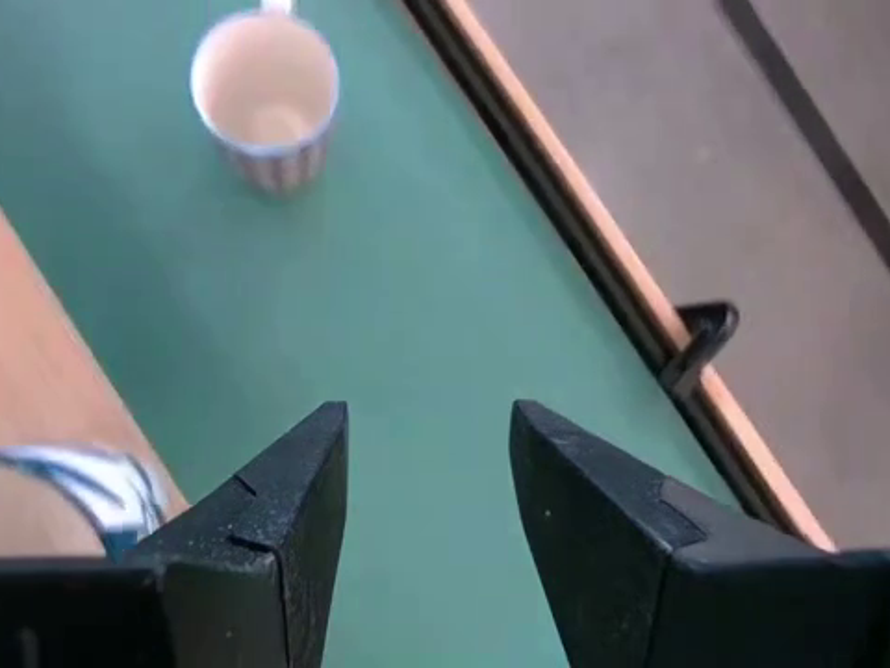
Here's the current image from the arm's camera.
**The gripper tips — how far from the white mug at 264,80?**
35.3 cm

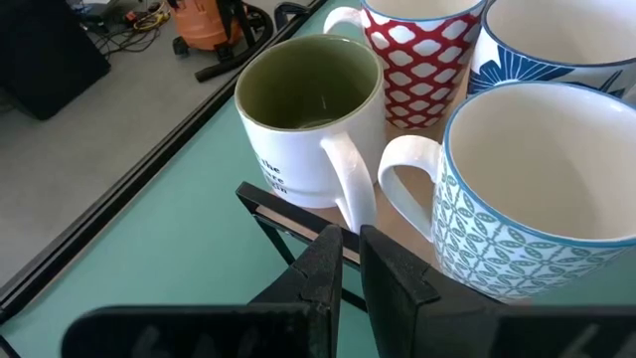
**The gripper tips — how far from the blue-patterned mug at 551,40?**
18.5 cm

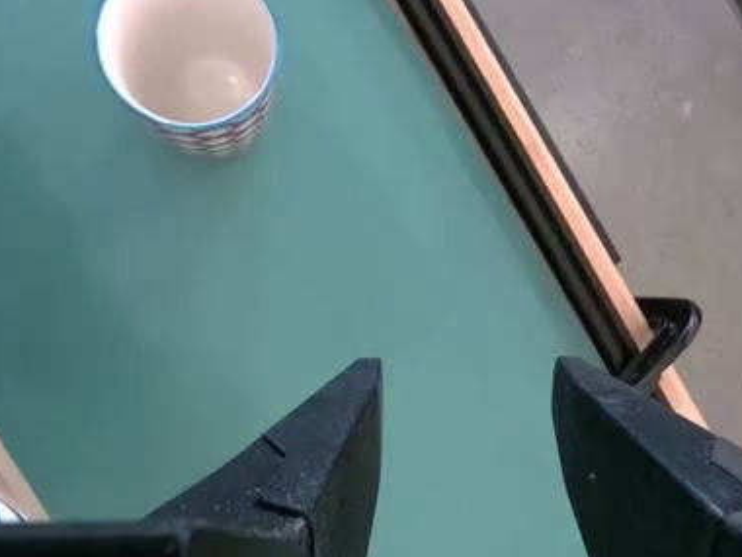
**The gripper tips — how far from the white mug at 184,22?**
32.8 cm

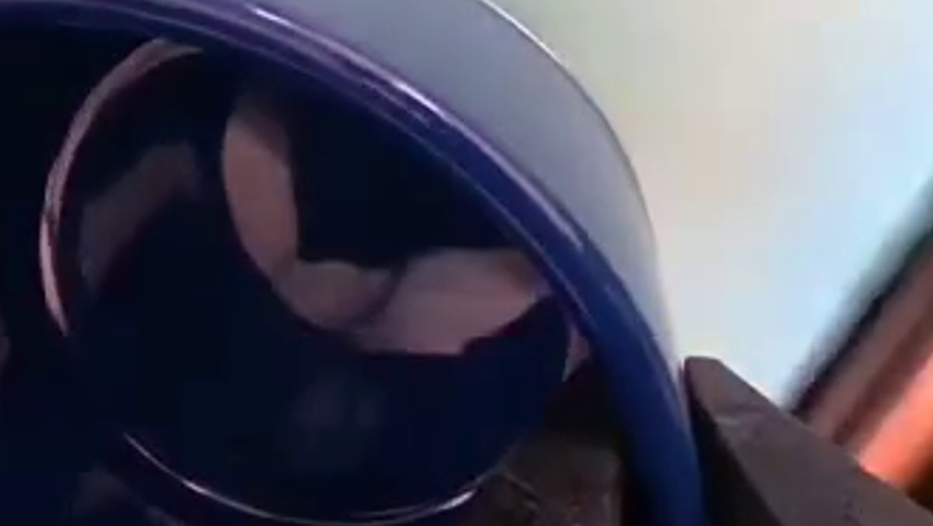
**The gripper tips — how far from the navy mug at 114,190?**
8.9 cm

